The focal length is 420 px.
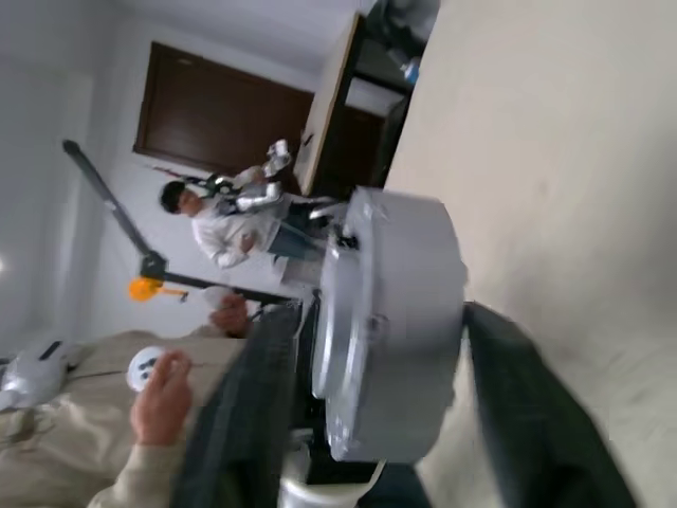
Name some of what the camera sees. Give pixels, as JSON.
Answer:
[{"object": "dark wooden door", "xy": [227, 111]}]

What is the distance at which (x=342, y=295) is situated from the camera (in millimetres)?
95

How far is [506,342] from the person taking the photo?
7.9 centimetres

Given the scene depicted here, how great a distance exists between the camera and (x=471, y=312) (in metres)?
0.087

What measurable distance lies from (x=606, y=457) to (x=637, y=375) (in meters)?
0.162

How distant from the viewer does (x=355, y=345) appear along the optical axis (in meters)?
0.086

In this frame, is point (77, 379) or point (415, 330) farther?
point (77, 379)

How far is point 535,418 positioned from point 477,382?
0.040 feet

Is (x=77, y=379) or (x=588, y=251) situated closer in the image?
(x=588, y=251)

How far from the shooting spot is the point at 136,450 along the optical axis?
535 millimetres

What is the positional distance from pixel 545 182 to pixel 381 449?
245 mm

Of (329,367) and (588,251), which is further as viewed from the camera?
(588,251)

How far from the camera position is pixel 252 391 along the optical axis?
68mm

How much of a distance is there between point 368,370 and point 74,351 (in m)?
0.939

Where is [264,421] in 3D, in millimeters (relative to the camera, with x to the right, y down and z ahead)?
(-11, 26, 65)

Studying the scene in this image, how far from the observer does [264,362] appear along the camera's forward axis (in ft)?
0.244

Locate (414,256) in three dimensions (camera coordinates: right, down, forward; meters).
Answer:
(0.017, 0.001, 0.090)

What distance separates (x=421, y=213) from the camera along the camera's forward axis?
0.327 feet
